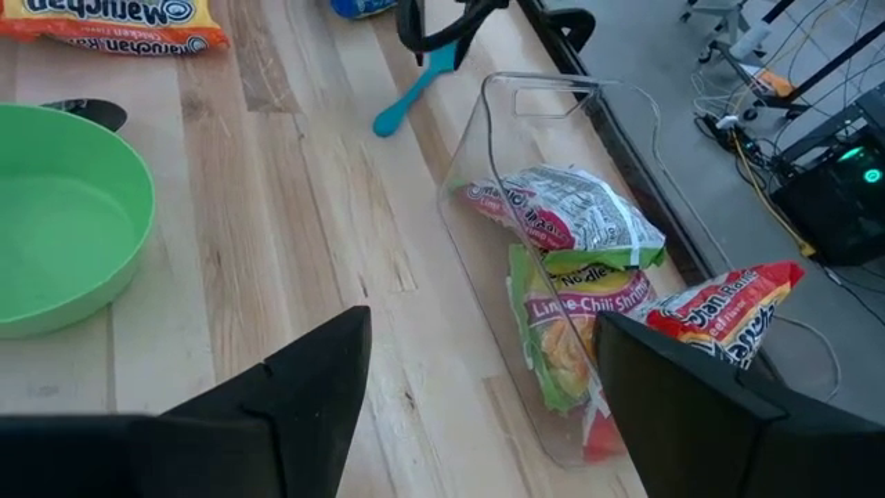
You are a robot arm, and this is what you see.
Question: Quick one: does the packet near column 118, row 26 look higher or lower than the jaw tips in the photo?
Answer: higher

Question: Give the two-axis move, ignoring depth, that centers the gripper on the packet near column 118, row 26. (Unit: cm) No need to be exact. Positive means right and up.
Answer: (-23, 9)

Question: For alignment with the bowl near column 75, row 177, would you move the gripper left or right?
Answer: left

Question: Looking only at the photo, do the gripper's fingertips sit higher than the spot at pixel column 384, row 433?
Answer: yes

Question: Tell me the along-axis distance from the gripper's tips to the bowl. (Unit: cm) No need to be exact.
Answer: 16

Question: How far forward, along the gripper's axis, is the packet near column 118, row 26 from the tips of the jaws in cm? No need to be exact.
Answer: 24

